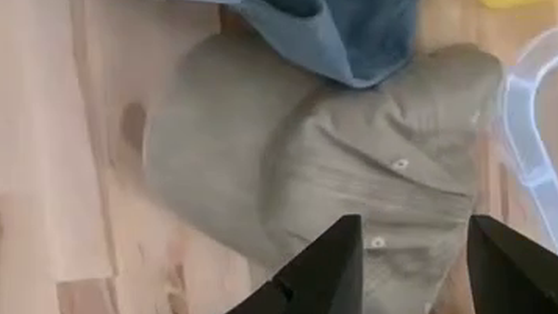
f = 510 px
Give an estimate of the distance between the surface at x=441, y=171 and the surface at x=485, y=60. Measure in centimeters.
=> My estimate is 7.2 cm.
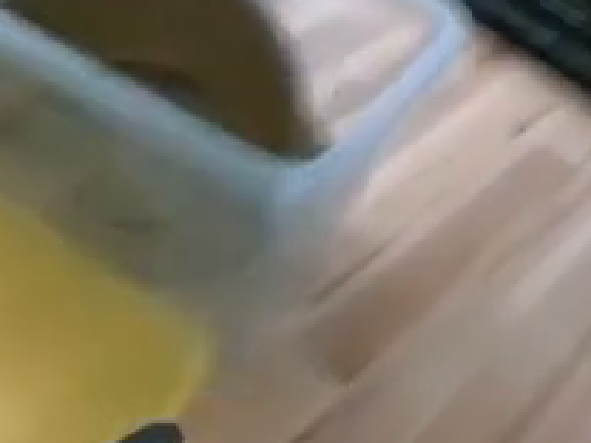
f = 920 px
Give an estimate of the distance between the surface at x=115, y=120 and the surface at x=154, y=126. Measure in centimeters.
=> My estimate is 1.8 cm.
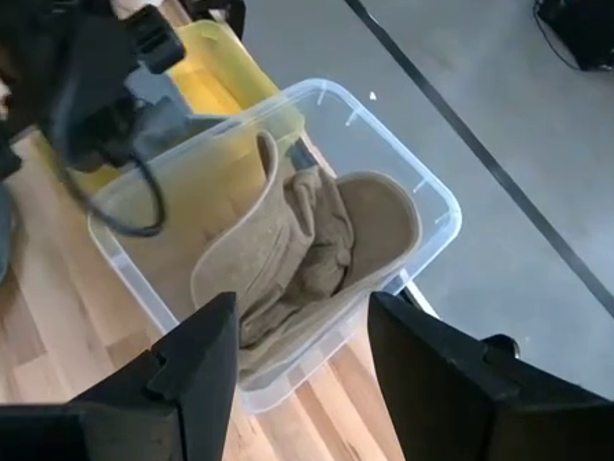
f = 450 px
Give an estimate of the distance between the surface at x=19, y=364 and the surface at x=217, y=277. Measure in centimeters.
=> My estimate is 20.2 cm.
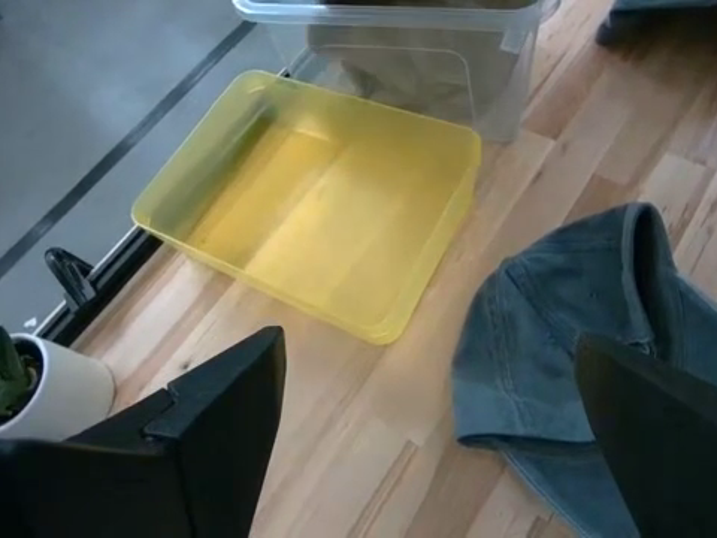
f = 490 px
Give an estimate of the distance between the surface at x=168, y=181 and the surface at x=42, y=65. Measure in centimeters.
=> My estimate is 230.7 cm.
